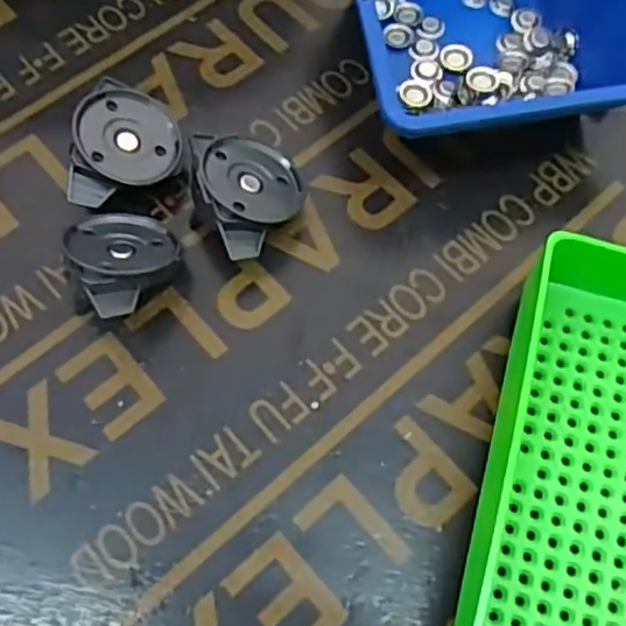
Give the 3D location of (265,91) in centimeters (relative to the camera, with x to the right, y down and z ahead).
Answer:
(-2.2, -10.0, 32.6)

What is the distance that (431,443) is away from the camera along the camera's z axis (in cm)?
26.0

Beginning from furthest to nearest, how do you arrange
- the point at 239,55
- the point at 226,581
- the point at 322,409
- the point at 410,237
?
the point at 239,55 → the point at 410,237 → the point at 322,409 → the point at 226,581

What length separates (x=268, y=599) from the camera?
23.5 centimetres

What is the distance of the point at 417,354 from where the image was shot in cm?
27.5

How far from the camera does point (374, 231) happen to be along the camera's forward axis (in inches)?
11.69

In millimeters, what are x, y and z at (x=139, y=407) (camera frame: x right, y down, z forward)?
(-63, 35, 260)

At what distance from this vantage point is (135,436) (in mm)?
255

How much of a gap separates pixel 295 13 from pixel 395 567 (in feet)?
0.828

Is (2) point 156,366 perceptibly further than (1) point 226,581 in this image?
Yes

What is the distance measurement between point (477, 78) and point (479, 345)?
122mm

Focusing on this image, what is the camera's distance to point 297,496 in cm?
24.9

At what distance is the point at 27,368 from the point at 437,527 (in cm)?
15.9

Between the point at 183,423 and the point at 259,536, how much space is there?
4.8 cm

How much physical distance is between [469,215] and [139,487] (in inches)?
6.70

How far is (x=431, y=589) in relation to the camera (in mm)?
239

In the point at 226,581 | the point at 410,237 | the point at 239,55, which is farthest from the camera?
the point at 239,55

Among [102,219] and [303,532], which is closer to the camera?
[303,532]

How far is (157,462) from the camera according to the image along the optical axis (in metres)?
0.251

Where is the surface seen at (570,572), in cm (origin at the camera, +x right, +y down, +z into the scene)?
(8.2, 8.3, 23.2)

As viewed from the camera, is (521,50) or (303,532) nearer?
(303,532)

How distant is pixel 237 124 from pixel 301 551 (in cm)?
18.2

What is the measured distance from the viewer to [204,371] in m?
0.266
